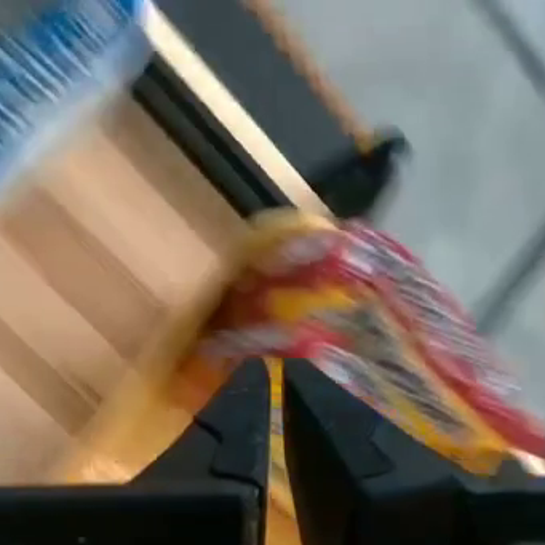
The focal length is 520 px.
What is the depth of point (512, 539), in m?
0.036
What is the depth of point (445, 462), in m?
0.064
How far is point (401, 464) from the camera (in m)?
0.063
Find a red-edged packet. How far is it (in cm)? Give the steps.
Pixel: (429, 310)
Endpoints: (358, 222), (536, 454)
Apparent size = sqrt((536 - 358)^2 + (454 - 222)^2) = 292 px
True size: about 11.6 cm
Depth = focal length * true size / apparent size = 520 * 11.6 / 292 = 20.7 cm
